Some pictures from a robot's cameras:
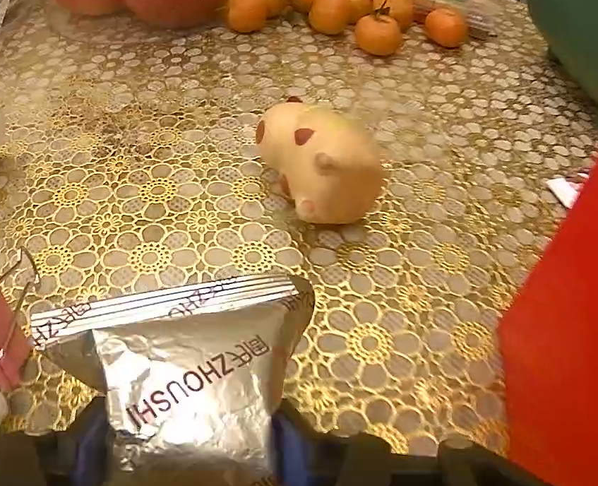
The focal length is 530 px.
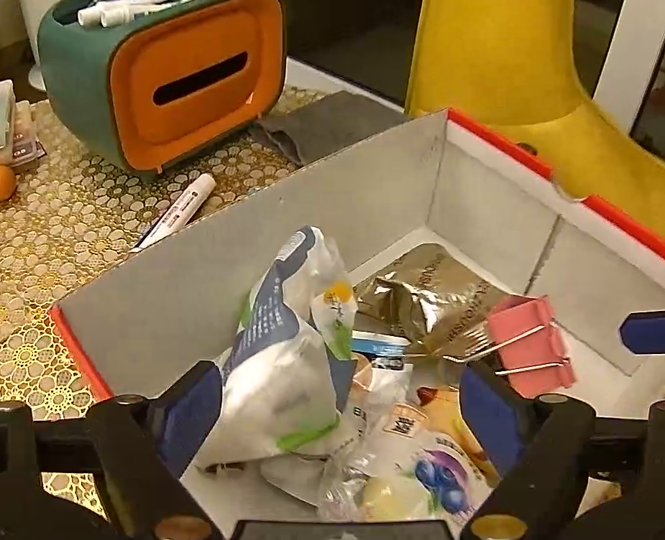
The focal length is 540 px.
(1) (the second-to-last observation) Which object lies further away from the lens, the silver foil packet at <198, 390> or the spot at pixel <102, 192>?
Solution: The spot at pixel <102, 192>
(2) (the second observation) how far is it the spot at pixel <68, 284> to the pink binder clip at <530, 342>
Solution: 12.6 in
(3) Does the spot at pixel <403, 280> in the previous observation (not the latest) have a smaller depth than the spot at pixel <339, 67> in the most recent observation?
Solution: Yes
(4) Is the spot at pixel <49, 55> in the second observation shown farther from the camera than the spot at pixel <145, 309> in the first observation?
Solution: Yes
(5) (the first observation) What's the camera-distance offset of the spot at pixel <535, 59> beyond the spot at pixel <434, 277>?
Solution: 6.7 in
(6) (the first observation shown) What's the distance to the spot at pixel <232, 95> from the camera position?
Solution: 13.3 in
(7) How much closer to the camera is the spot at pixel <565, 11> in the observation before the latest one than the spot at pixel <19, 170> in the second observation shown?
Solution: 4.5 in
